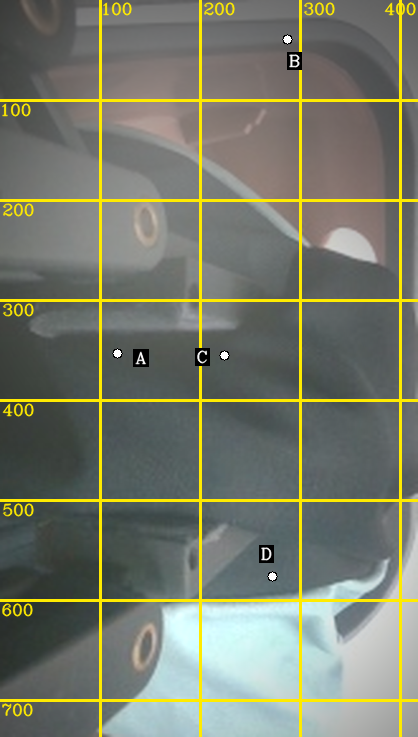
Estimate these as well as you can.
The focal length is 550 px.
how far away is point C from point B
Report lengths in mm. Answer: Around 91 mm.
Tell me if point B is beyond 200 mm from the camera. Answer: No.
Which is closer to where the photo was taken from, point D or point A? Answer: Point A.
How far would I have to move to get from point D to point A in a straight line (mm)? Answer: Around 69 mm.
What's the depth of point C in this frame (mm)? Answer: Around 101 mm.
